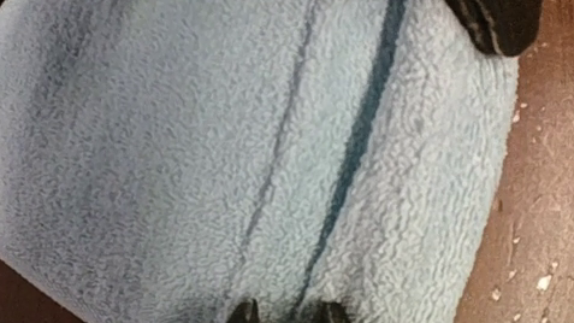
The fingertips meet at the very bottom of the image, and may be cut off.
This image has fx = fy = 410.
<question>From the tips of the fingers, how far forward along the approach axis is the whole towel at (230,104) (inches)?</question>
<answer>~1.4 in</answer>
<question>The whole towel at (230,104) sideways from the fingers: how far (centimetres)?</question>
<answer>1.6 cm left</answer>
